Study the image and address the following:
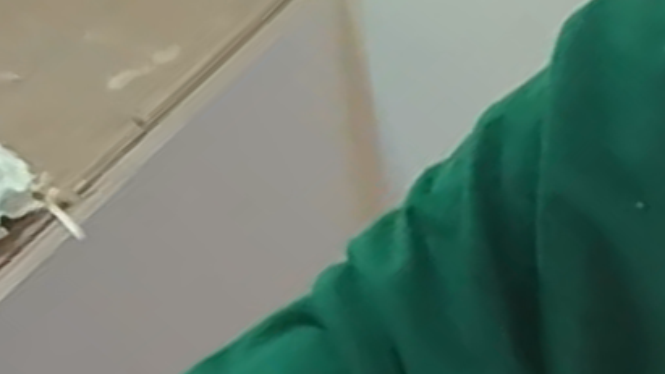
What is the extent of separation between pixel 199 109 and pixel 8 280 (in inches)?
8.26

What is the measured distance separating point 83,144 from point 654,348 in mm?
646

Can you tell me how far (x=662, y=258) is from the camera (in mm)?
270

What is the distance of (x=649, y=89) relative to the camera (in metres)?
0.266

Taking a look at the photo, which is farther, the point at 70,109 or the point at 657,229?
the point at 70,109

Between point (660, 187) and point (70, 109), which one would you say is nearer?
point (660, 187)

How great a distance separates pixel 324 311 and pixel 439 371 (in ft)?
0.122

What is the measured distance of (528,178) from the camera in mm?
278

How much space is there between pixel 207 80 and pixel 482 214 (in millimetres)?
689

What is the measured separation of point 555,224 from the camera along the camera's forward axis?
0.275 meters

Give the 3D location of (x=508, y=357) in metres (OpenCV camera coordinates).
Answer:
(0.042, 0.041, 0.271)

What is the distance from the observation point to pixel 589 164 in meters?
0.272

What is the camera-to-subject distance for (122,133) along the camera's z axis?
88.2cm

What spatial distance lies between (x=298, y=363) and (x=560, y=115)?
8.7cm

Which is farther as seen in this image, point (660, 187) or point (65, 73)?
point (65, 73)

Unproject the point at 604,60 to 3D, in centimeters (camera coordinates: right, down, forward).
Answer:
(6.5, -3.1, 27.2)

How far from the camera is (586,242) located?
0.898ft

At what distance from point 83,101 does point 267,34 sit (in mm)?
174

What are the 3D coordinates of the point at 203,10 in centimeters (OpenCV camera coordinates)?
(-11.0, -15.4, 105.0)

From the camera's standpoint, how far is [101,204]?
2.697ft

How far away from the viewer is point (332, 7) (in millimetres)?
1068
